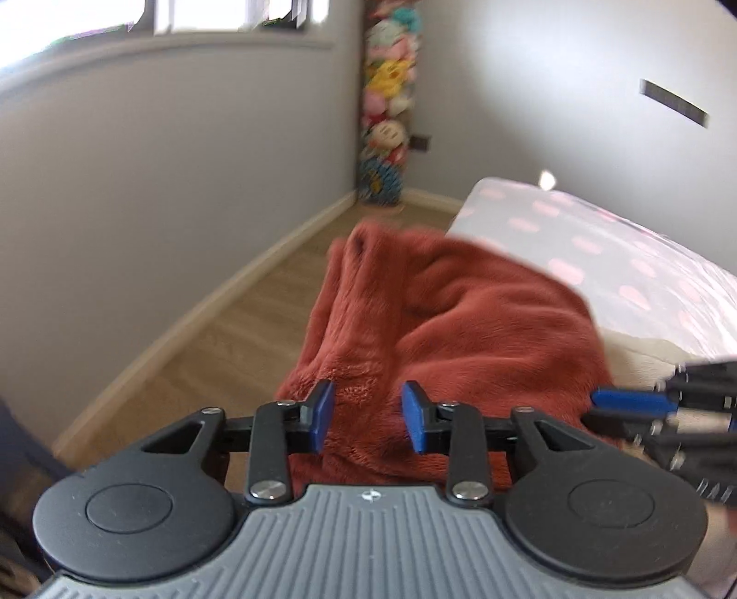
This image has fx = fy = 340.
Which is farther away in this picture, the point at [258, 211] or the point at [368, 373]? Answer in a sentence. The point at [258, 211] is the farther one.
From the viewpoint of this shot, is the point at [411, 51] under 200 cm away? yes
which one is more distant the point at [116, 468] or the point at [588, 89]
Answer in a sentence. The point at [588, 89] is the more distant one.
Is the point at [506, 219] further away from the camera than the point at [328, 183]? no
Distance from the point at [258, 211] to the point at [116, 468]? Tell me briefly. approx 124.5 cm
